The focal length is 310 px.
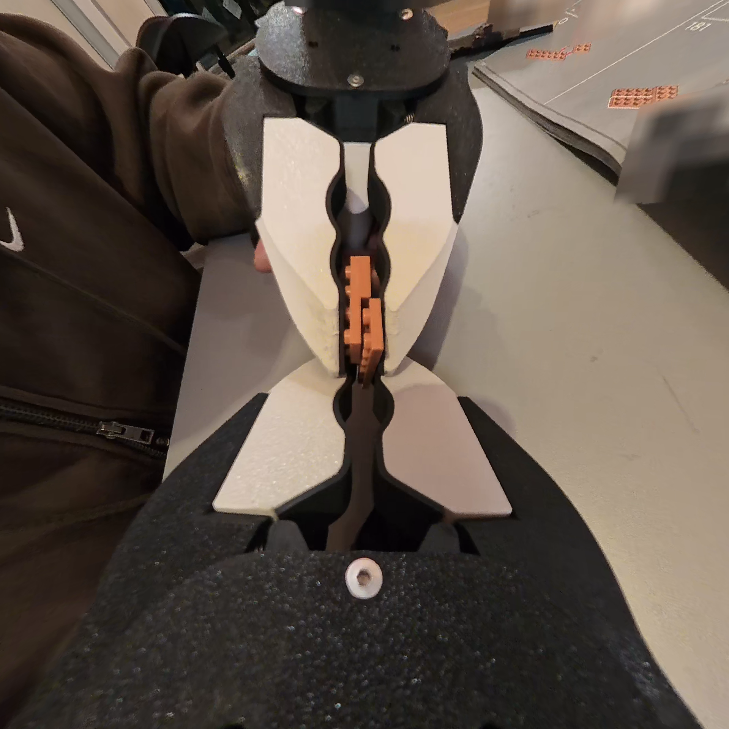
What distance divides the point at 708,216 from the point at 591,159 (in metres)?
0.071

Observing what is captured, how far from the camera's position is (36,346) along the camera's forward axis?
17.6 centimetres

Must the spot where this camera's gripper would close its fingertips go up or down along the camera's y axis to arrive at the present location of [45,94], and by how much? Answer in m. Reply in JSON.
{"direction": "up", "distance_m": 0.187}

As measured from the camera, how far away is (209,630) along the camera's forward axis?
4.4cm

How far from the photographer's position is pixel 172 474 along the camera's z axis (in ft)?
0.230

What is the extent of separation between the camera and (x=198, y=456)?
7.4 centimetres

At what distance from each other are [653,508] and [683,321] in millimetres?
83

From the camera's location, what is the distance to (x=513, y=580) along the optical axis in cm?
5.0

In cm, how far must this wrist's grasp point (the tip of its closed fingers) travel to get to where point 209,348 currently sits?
16.5

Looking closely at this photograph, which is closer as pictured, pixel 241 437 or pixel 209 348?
pixel 241 437

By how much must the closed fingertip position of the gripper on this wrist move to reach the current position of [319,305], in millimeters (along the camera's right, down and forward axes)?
(-13, -10, -53)

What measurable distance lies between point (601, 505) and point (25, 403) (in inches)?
11.19

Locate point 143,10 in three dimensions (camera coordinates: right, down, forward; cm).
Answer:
(-189.7, -303.4, 262.4)

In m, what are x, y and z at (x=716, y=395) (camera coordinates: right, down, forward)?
(0.141, 0.012, 0.123)

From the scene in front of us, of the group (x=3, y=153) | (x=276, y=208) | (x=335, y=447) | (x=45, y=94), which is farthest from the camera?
(x=45, y=94)

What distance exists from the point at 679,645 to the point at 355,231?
0.197 meters

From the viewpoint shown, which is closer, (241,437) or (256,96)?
(241,437)

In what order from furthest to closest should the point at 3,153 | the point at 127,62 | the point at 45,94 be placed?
the point at 127,62
the point at 45,94
the point at 3,153

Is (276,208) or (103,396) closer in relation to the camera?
(276,208)

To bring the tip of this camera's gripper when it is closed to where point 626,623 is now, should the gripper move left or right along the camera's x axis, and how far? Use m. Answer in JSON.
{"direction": "right", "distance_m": 0.043}

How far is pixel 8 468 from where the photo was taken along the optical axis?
0.509ft

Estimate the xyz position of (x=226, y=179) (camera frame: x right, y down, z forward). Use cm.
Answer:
(-11.3, -15.1, 25.0)

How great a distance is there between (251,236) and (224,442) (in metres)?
0.251

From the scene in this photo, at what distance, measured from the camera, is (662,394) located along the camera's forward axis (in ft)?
0.424

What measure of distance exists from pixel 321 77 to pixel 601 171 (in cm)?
17.1

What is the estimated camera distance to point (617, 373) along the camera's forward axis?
138mm

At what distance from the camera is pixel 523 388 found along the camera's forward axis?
0.494 feet
